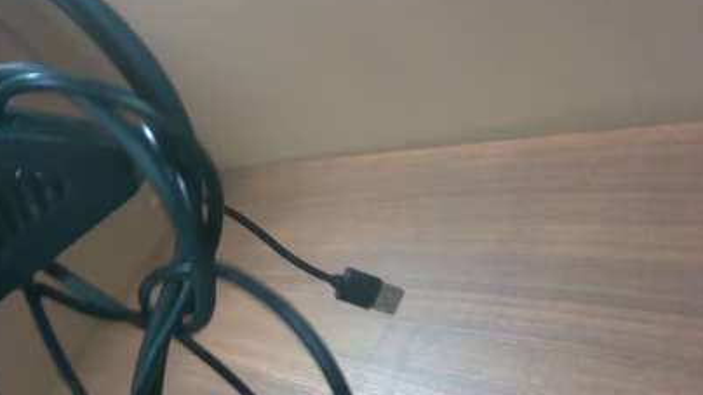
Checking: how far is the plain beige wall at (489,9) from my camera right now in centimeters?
The distance from the camera to the plain beige wall at (489,9) comes out to 61.6 centimetres.
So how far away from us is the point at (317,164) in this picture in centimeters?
The scene depth at the point at (317,164) is 96.4 centimetres.
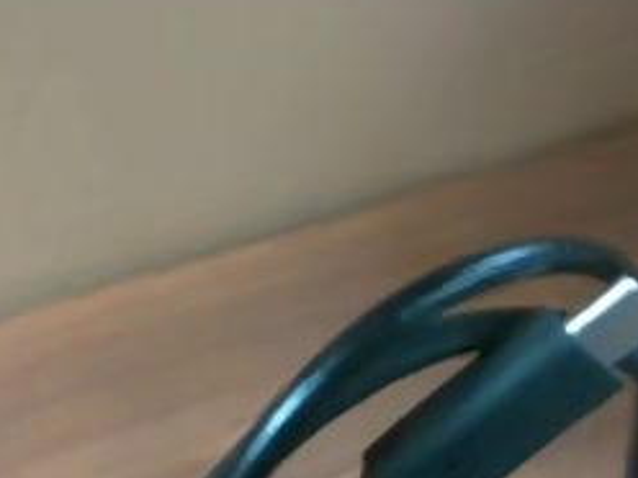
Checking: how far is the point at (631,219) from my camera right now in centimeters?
The distance from the camera to the point at (631,219) comes out to 87.1 centimetres.
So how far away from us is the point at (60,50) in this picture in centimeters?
The scene depth at the point at (60,50) is 53.3 centimetres.
